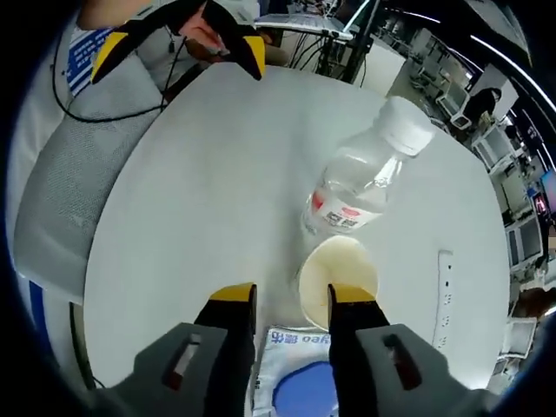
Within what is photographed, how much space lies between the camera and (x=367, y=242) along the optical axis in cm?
22.6

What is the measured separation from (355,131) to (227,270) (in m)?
0.323

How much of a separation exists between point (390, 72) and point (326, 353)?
203.1cm

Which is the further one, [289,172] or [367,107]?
[367,107]

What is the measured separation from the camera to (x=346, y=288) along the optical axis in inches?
3.84

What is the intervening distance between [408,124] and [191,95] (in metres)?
0.417

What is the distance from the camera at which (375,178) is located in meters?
0.100

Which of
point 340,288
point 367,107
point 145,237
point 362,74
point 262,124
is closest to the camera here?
point 340,288

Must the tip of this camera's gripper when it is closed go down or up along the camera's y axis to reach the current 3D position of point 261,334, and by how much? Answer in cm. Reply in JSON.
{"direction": "down", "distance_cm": 9.0}

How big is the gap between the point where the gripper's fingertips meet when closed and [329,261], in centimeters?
2.5

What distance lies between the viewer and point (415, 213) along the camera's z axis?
0.262m

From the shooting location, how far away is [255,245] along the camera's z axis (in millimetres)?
205

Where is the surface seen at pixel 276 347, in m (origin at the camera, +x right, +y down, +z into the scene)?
(-0.012, 0.154, 0.148)

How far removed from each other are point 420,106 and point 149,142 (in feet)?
11.535

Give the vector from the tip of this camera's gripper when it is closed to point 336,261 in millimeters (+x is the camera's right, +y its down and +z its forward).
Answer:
(27, -8, 11)

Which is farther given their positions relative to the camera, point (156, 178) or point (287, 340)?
point (156, 178)

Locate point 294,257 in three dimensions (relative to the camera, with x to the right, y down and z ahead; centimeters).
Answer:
(0.6, 6.4, 20.5)

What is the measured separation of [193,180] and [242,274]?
142 mm

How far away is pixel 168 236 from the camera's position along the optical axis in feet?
0.622

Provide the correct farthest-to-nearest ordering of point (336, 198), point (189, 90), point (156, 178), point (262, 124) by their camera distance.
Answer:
point (189, 90), point (262, 124), point (156, 178), point (336, 198)

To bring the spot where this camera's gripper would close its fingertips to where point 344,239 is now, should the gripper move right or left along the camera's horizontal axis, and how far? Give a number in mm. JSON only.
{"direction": "right", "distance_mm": 33}

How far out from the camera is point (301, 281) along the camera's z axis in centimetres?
12.2

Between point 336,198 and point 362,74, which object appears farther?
point 362,74

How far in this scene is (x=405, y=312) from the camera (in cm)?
18.6

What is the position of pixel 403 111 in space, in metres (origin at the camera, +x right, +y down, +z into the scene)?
(0.056, -0.044, 0.068)

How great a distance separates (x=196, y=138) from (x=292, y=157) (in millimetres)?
161

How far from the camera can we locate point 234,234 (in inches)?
8.12
